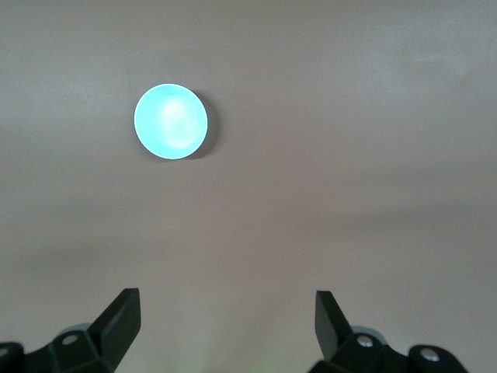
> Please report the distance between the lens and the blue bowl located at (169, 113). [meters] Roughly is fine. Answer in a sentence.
From the viewpoint of this photo, the blue bowl located at (169, 113) is 0.52 m away.
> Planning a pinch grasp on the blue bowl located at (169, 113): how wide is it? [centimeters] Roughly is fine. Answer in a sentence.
The estimated width of the blue bowl located at (169, 113) is 12 cm.
